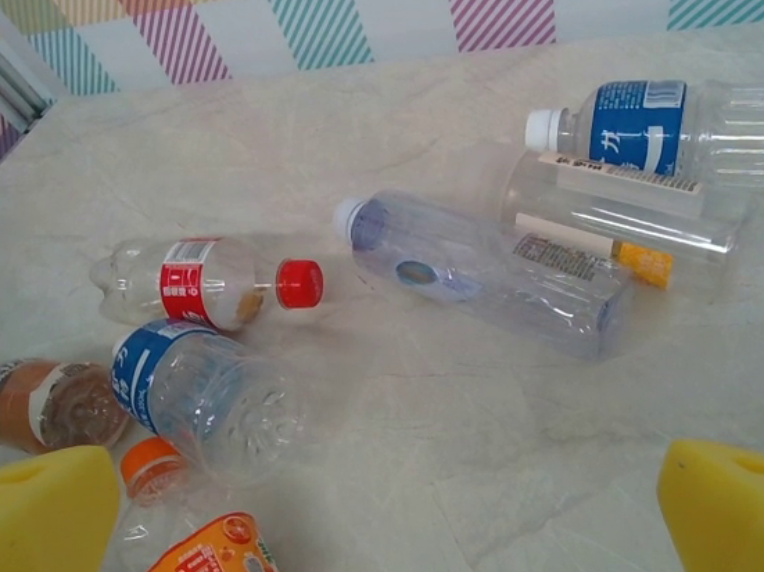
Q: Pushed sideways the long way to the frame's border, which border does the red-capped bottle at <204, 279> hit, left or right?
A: right
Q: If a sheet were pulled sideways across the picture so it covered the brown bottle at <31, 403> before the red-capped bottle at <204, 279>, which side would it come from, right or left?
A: left
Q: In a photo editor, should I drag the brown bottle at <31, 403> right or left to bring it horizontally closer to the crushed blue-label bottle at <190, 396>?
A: right
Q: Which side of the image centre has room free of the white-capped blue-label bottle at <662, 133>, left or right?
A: left
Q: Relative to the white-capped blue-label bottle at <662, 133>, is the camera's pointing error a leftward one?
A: yes
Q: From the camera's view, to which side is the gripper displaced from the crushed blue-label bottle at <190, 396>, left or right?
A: right
